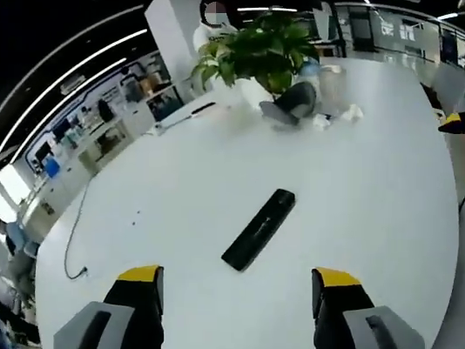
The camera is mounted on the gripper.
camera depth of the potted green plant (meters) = 0.383
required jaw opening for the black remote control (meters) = 0.041
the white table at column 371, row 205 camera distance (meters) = 0.236
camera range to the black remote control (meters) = 0.267
